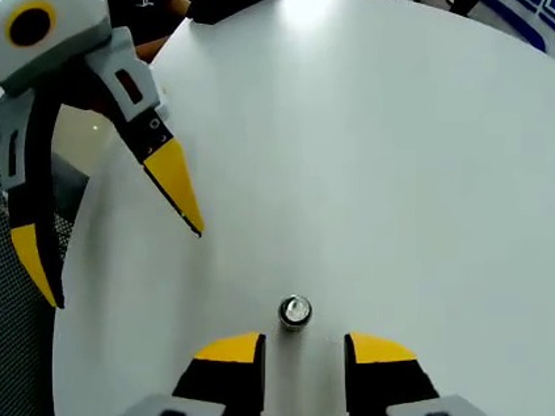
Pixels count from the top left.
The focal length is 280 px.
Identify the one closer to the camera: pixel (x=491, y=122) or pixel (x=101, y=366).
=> pixel (x=101, y=366)
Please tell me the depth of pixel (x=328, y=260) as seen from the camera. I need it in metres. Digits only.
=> 0.183
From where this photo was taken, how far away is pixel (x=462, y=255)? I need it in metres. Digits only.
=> 0.178
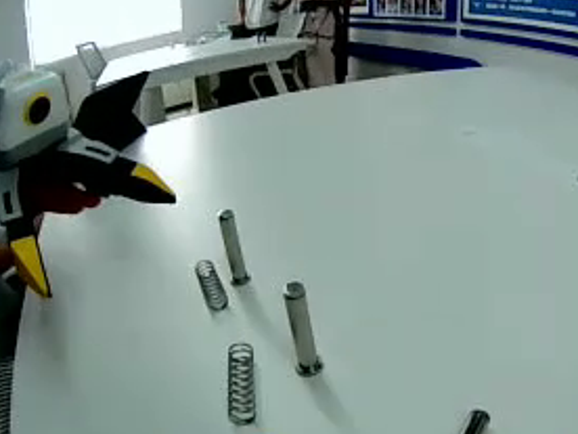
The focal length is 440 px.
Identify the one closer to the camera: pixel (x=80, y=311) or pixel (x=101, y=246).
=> pixel (x=80, y=311)
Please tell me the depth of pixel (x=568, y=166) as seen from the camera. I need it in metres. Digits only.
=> 0.453
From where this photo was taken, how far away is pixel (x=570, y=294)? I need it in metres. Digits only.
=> 0.258
